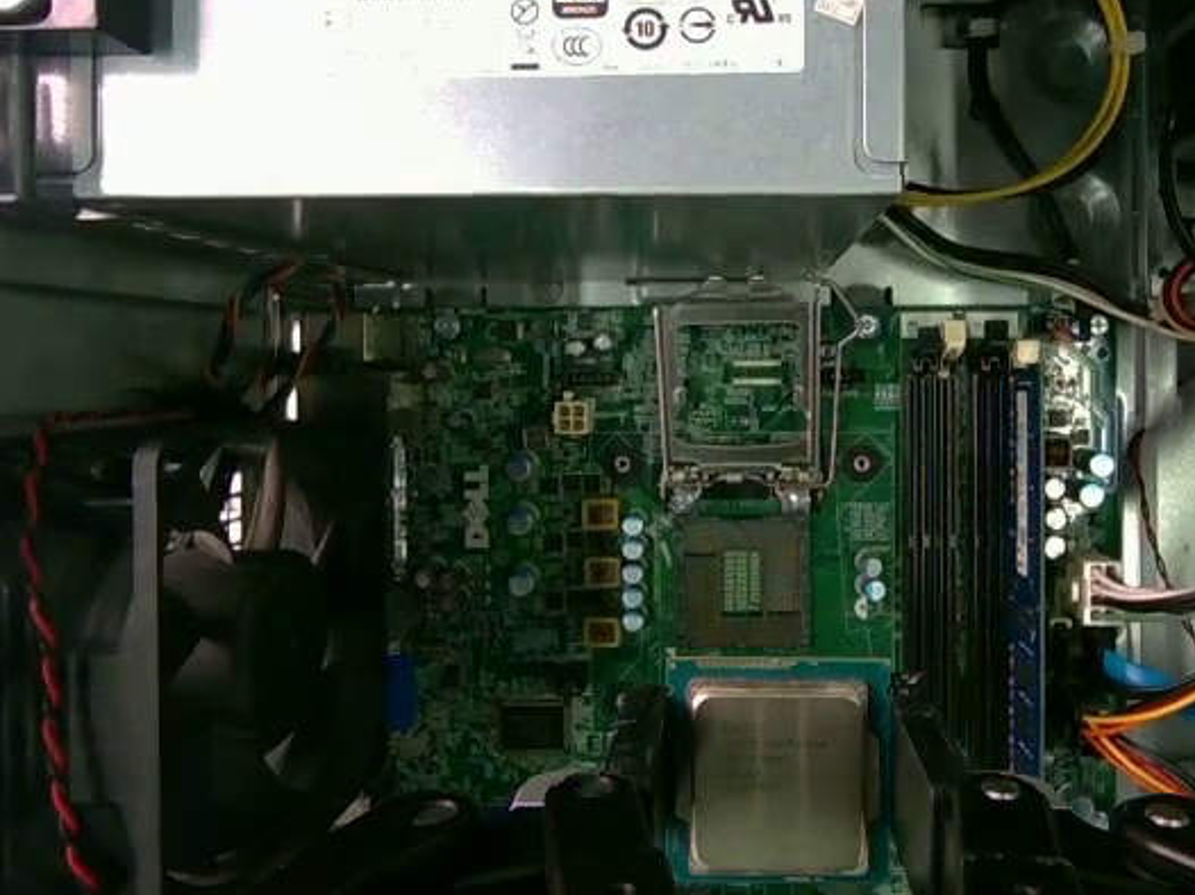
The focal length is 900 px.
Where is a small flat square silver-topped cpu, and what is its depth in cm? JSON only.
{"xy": [778, 778], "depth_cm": 14.8}
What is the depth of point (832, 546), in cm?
28.2
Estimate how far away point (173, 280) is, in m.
0.189
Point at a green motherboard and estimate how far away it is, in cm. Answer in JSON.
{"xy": [525, 496], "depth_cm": 28.3}
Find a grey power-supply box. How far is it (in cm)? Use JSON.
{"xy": [503, 85], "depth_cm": 14.1}
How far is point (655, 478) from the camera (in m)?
0.282
